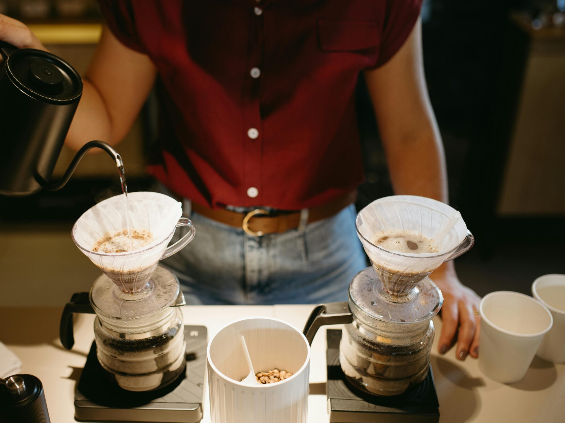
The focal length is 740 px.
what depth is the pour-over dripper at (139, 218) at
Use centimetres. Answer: 84.5
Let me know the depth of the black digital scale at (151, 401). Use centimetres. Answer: 83.3
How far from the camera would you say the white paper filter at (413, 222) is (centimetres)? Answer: 83.0
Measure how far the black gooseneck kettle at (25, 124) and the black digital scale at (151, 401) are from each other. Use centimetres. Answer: 33.6
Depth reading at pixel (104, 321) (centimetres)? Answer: 81.8
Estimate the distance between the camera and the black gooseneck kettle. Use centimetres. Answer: 79.0
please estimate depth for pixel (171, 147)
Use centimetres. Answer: 110.2
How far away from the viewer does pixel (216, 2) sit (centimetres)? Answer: 98.6
